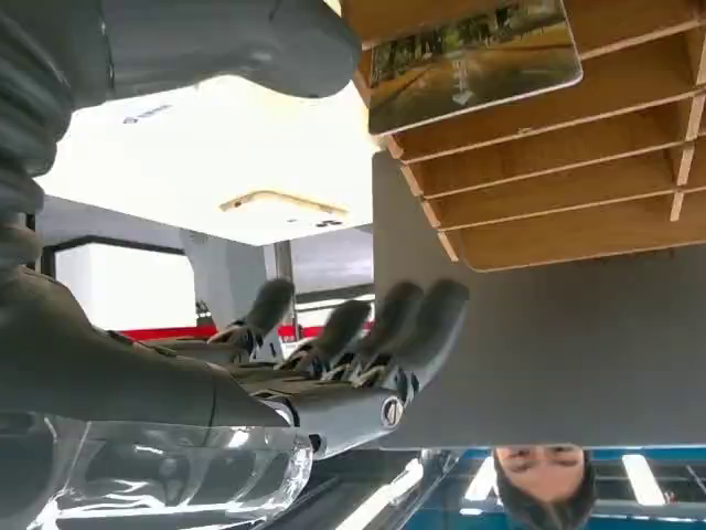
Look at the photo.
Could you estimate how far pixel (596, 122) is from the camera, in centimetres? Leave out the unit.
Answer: 17.2
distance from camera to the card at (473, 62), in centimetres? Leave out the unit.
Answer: 11.6
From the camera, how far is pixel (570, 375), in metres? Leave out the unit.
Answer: 0.290
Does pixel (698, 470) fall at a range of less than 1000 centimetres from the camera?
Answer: yes
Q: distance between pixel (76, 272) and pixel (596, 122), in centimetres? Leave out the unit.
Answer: 336.1
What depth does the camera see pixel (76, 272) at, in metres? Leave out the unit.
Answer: 3.000
